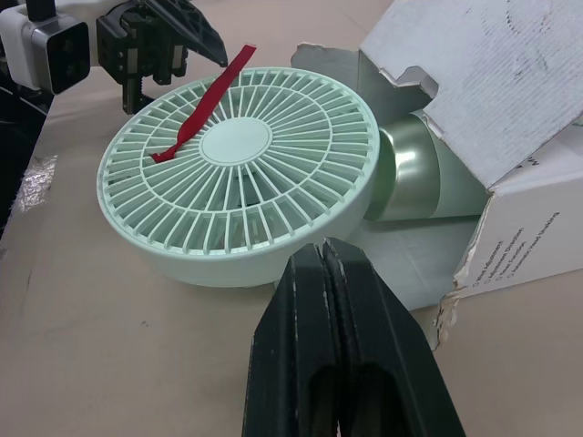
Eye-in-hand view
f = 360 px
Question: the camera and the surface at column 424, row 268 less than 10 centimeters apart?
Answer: No.

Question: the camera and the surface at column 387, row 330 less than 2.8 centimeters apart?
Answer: No.

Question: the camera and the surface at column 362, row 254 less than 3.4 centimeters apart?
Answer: No.

